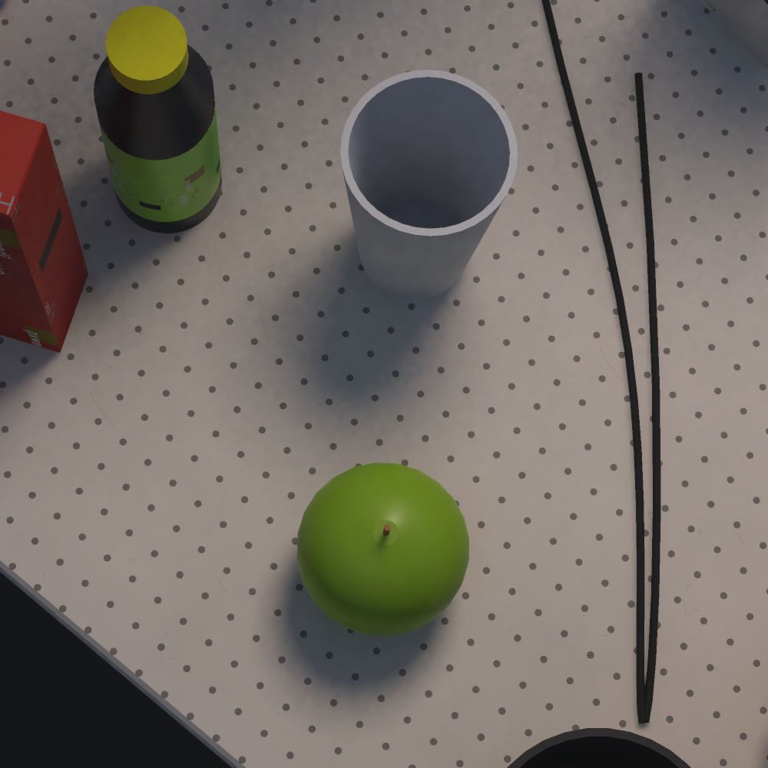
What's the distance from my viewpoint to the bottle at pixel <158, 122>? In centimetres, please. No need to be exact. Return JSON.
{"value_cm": 84}
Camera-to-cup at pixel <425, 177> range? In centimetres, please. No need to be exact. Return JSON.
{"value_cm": 94}
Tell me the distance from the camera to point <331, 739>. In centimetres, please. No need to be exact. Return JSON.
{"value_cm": 90}
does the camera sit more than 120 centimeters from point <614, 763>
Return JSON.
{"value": false}
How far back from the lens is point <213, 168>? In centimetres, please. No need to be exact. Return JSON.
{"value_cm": 92}
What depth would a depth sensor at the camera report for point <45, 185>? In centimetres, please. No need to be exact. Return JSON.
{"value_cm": 81}
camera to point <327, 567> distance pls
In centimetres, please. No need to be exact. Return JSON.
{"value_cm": 86}
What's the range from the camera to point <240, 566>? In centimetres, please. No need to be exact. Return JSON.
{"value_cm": 91}
